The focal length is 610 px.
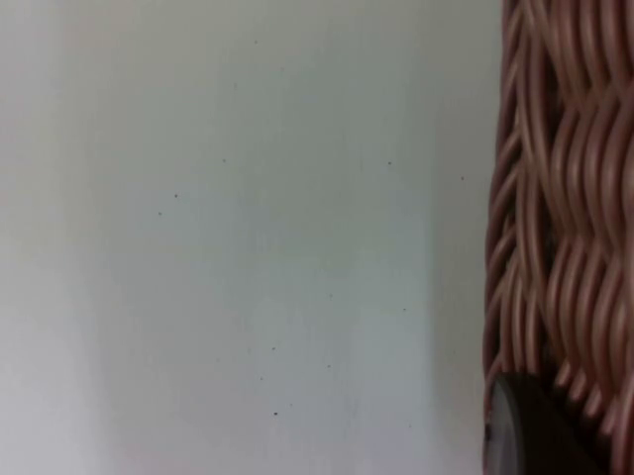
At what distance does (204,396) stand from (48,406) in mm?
53

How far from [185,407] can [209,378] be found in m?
0.01

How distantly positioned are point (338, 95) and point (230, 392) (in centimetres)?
12.1

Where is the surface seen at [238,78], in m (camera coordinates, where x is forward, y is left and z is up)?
(0.221, 0.030, 0.062)

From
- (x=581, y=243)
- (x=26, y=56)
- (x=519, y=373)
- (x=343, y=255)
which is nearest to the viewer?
(x=581, y=243)

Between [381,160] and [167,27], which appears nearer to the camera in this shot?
[167,27]

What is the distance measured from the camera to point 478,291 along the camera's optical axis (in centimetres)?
26.9

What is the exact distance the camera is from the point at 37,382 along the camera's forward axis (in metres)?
0.21

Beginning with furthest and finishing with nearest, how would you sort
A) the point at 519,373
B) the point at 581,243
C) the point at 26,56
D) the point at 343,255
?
1. the point at 343,255
2. the point at 26,56
3. the point at 519,373
4. the point at 581,243

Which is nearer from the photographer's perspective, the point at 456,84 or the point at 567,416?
the point at 567,416

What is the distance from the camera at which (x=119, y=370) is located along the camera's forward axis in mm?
216

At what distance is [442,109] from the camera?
253mm

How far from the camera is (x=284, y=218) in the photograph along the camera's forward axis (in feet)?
0.76

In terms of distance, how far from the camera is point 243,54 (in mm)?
220

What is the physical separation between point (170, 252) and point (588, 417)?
14.9 centimetres

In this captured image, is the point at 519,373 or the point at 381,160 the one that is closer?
the point at 519,373

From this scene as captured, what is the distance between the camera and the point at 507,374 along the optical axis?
0.459 feet

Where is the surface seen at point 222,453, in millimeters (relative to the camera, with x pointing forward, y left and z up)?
(233, 38, -78)

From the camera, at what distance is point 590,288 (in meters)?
0.12

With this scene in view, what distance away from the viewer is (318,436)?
9.74 inches

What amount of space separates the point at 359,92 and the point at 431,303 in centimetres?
9.4

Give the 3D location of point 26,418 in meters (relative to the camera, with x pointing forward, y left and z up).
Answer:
(0.206, 0.099, -0.057)

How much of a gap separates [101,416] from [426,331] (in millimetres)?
133
